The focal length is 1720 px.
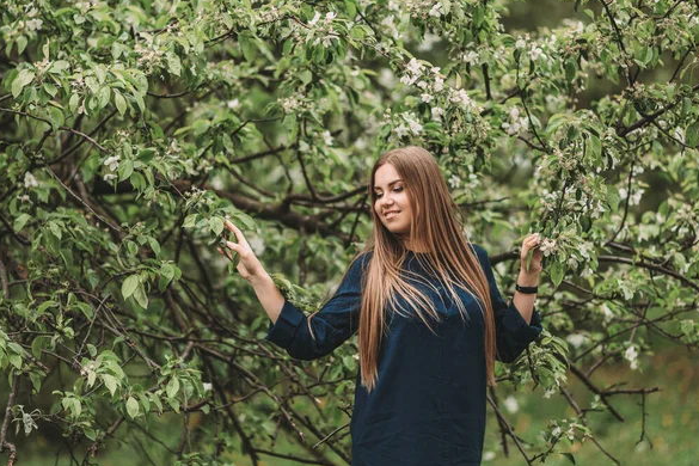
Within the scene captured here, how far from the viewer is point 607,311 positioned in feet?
21.6

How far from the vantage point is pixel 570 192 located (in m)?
4.93

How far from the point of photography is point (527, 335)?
479 centimetres

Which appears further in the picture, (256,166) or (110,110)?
(256,166)

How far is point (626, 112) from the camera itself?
5.70 metres

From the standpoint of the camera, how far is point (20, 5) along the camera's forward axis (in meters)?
6.00

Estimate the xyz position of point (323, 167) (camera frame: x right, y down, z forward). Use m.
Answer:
(-0.11, -0.28, 7.25)

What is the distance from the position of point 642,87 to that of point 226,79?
192 centimetres

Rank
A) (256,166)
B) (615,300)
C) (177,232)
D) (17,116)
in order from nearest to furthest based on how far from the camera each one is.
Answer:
(17,116)
(615,300)
(177,232)
(256,166)

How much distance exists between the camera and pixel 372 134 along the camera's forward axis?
347 inches

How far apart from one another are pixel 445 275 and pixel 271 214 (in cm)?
352

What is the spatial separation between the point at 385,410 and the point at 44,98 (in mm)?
1261

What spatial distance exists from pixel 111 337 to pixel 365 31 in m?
2.34

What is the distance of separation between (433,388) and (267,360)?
2757 millimetres

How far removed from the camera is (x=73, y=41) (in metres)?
6.28

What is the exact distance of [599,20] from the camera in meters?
5.69

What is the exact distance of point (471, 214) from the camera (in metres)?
8.03

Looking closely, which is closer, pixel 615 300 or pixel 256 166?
pixel 615 300

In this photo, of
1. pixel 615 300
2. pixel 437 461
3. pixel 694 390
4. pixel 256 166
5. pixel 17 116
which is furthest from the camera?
pixel 694 390

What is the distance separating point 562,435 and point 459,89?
47.0 inches

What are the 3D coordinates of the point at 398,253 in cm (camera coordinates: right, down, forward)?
(14, 6, 487)

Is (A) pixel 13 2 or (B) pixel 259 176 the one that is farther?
(B) pixel 259 176

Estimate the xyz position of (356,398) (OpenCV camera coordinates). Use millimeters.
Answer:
(20, 454, 4706)
